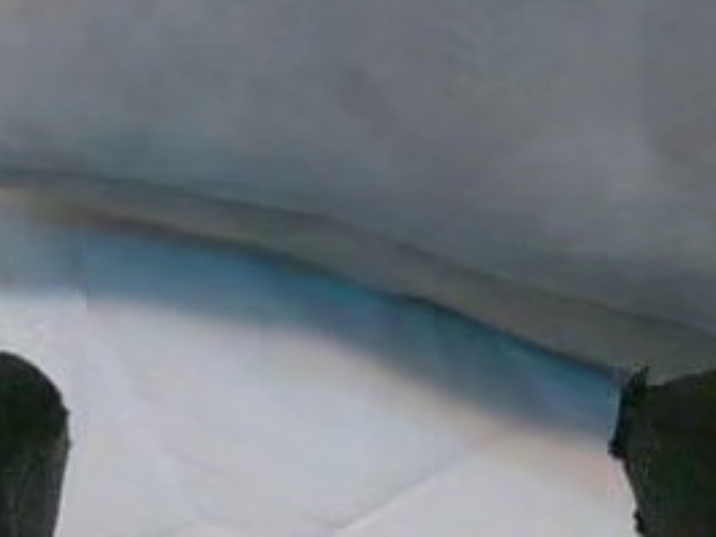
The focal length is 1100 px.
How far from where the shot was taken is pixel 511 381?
1.028 ft

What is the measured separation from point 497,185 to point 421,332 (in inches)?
3.26

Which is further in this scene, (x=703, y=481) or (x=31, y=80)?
(x=31, y=80)

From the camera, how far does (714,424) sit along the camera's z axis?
88 millimetres

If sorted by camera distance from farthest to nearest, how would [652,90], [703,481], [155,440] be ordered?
[155,440] → [652,90] → [703,481]

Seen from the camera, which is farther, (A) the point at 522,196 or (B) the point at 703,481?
(A) the point at 522,196

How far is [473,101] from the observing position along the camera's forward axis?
0.803 ft

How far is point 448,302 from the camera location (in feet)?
0.974

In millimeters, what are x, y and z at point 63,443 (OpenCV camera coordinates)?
(-28, 17, 102)

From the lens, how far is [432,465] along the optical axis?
30.1 centimetres

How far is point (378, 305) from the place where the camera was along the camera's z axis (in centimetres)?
31.9

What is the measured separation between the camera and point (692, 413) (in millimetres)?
90

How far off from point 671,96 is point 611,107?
0.012 metres

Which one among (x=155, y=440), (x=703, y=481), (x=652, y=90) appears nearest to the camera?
(x=703, y=481)

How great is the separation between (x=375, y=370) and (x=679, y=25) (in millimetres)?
122

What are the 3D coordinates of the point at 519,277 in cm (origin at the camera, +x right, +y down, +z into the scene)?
(3.6, 0.2, 25.6)

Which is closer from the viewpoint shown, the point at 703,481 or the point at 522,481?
the point at 703,481

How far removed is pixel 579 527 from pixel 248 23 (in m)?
0.157

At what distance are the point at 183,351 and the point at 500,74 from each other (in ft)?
0.395

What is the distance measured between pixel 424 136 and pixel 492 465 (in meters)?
0.102

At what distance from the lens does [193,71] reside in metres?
0.255

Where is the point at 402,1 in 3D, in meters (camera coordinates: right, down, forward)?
(0.010, -0.060, 0.251)

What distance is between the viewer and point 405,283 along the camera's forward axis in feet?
0.955
